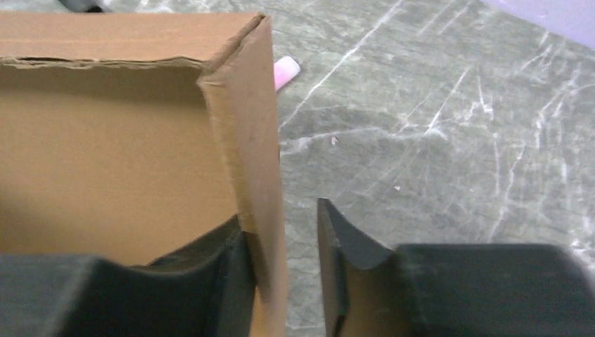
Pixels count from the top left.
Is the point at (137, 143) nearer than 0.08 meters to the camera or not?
no
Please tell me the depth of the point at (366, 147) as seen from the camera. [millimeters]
305
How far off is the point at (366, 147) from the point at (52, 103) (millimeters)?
244
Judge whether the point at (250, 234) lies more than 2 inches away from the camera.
yes
